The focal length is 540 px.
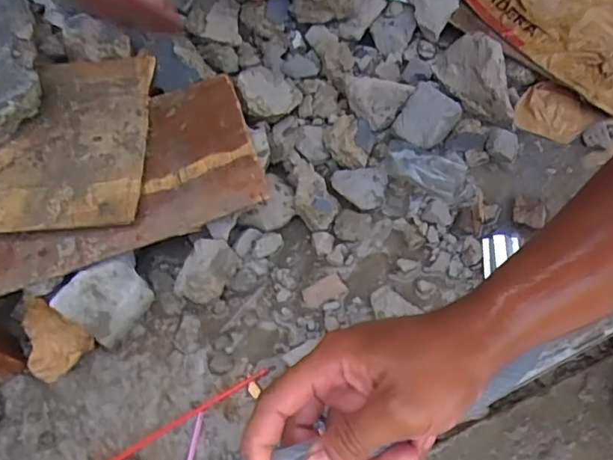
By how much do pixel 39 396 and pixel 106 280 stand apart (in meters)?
0.191

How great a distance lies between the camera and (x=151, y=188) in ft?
2.740

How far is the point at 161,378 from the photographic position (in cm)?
80.9

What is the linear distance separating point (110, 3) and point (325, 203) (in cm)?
38.3

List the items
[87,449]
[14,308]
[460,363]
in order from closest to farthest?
[460,363], [87,449], [14,308]

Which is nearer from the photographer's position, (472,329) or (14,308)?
(472,329)

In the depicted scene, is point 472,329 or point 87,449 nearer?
point 472,329

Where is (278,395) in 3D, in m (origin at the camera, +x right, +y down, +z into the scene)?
(-0.013, 0.081, 0.268)

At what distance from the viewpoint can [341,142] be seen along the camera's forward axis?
883 mm

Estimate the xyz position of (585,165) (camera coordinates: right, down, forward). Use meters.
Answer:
(0.471, -0.109, 0.856)

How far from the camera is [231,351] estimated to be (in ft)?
2.636

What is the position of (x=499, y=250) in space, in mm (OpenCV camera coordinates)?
(295, 31, 790)

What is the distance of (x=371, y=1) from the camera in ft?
3.232

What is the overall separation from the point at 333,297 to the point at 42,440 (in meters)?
0.444

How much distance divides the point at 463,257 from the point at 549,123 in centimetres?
30.7

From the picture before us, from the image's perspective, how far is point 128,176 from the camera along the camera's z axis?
0.834m

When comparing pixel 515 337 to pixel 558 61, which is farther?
pixel 558 61

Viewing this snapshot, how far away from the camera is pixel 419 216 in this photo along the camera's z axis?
84.7 centimetres

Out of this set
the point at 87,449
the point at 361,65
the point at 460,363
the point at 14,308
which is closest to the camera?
the point at 460,363

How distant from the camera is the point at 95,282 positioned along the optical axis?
2.668 feet

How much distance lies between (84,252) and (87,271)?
27mm

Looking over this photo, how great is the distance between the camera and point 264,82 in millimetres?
902

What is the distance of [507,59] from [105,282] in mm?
756
